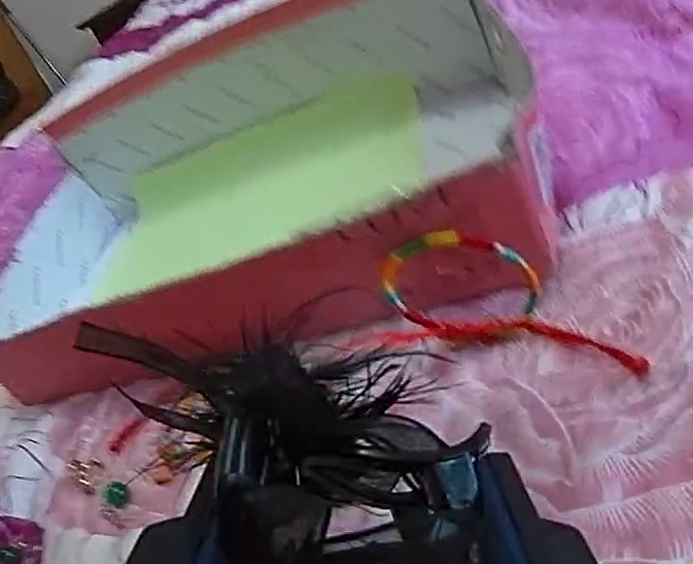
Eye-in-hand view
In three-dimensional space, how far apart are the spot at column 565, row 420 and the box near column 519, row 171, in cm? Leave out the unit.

7.6

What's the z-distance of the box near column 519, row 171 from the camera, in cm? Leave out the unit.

18.8

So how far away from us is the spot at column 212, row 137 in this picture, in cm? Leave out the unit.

37.1

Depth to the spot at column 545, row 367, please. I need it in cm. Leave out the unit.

18.3

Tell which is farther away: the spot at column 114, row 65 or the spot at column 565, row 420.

spot at column 114, row 65

